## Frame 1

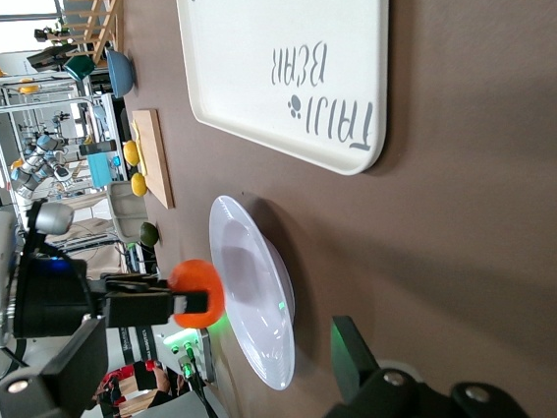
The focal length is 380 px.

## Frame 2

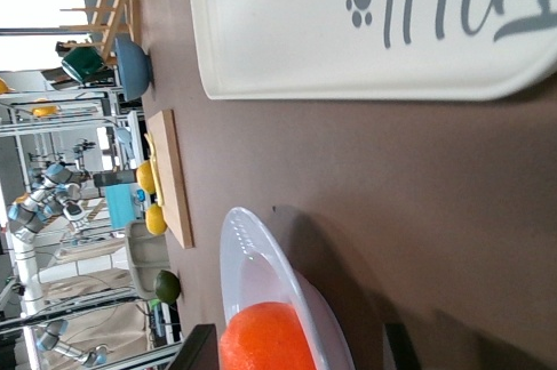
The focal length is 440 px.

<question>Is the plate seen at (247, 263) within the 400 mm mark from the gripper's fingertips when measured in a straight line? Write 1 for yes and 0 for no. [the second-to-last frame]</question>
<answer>1</answer>
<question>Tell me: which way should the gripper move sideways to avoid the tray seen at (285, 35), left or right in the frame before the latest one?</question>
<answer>Left</answer>
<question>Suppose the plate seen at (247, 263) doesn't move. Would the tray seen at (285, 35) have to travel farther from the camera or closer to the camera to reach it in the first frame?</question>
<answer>Farther</answer>
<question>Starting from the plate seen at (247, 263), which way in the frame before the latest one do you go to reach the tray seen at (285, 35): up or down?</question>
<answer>Up</answer>
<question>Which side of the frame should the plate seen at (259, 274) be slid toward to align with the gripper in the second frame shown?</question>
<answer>Right</answer>
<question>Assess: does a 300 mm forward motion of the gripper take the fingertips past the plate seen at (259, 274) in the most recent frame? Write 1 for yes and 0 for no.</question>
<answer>1</answer>
